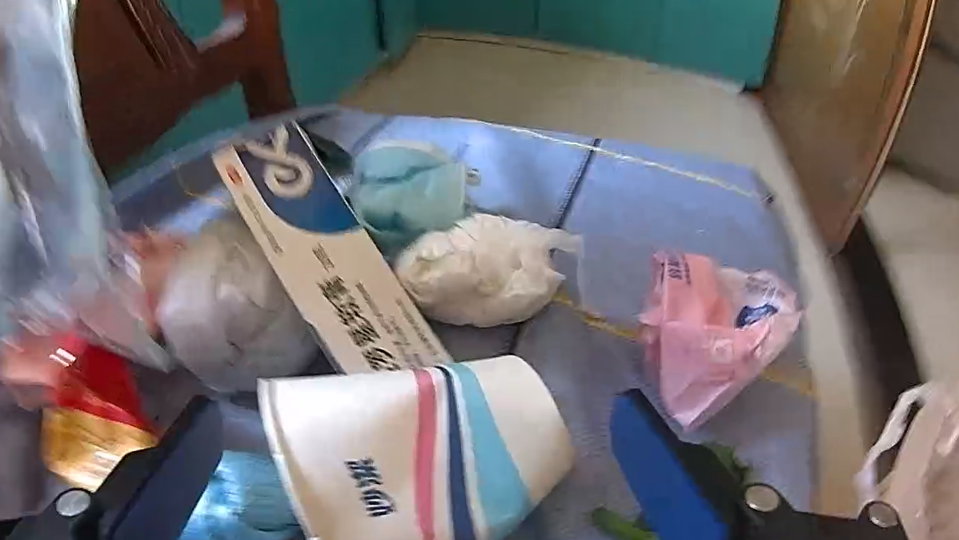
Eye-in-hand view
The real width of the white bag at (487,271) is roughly 7.0 centimetres.
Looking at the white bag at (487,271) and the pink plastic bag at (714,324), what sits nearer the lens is the pink plastic bag.
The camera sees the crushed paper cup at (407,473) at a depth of 13.9 centimetres.
